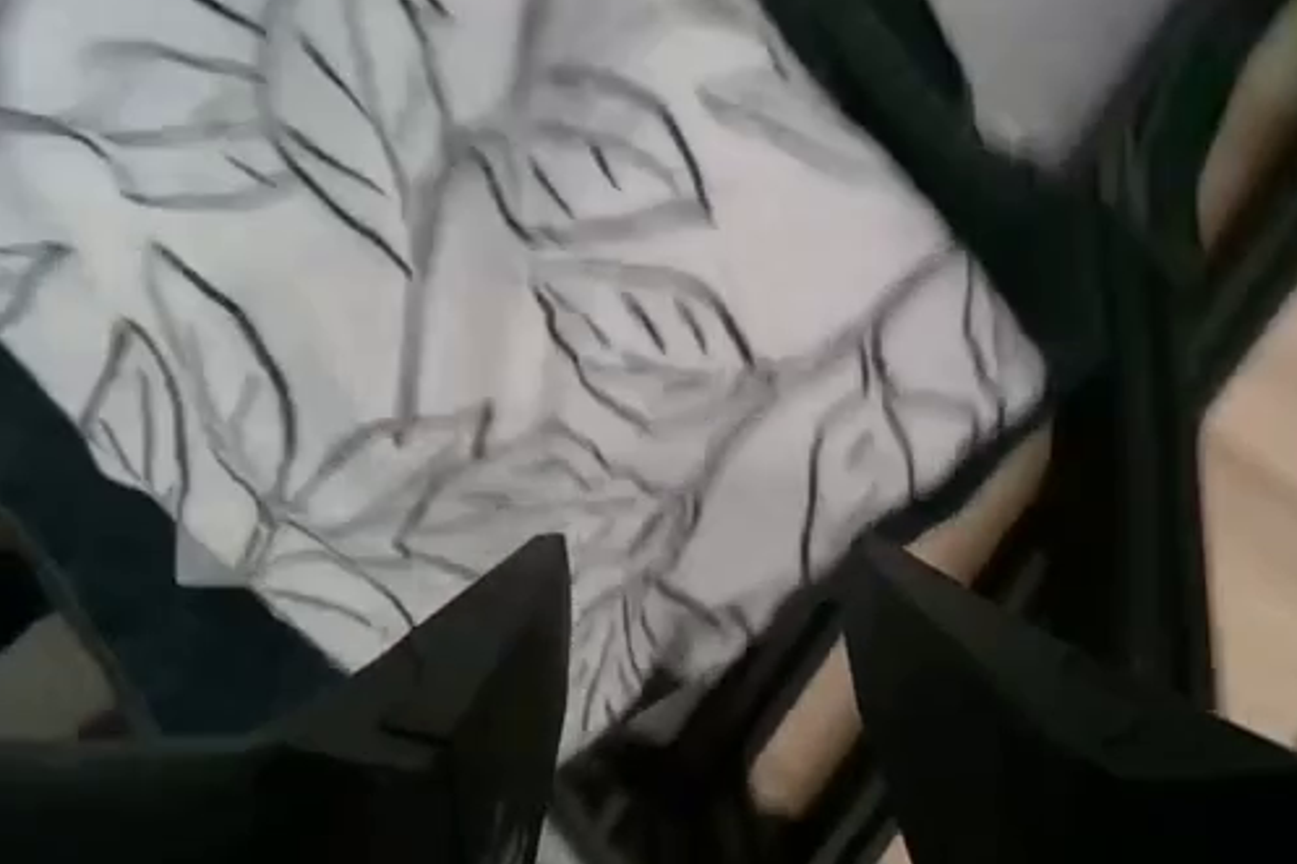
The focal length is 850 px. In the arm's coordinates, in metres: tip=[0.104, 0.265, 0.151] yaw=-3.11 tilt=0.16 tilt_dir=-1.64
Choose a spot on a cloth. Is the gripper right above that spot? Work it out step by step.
Cloth: at (705, 351)
Going straight down, the gripper lands at: (657, 415)
Gap right in the image: about 0.013 m
Gap up in the image: about 0.017 m
Image right, in the arm's axes = (cos(yaw), sin(yaw)) = (cos(-3.11), sin(-3.11)) = (-1.000, -0.032)
Image up, in the arm's axes = (-sin(yaw), cos(yaw)) = (0.032, -1.000)
Move = gap right * image right + gap up * image up = 0.013 * (-1.000, -0.032) + 0.017 * (0.032, -1.000) = (-0.012, -0.017) m
Target = tip + move = (0.104, 0.265) + (-0.012, -0.017) = (0.092, 0.248) m
Distance to move = sqrt((-0.012)^2 + (-0.017)^2) = 0.021 m
Lined up (within 0.02 m)? 0.021 >= 0.02, so no
